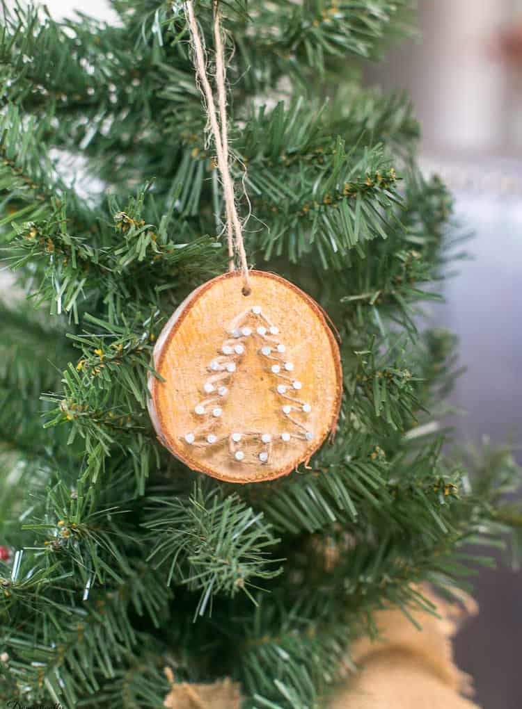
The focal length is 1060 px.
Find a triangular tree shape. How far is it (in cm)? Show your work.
Location: (224, 385)
Edges: (243, 461), (258, 306)
Apparent size = sqrt((258 - 243)^2 + (461 - 306)^2) = 156 px
Real size ≈ 5.5 cm
Distance from the camera = focal length * real size / apparent size = 1060 * 5.5 / 156 = 37.4 cm
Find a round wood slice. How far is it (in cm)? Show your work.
Location: (246, 379)
Edges: (224, 479), (269, 274)
Apparent size = sqrt((269 - 224)^2 + (479 - 274)^2) = 210 px
Real size ≈ 7.4 cm
Distance from the camera = focal length * real size / apparent size = 1060 * 7.4 / 210 = 37.4 cm
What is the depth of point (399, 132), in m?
0.477
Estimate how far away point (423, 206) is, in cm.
47.3
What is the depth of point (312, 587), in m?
0.454
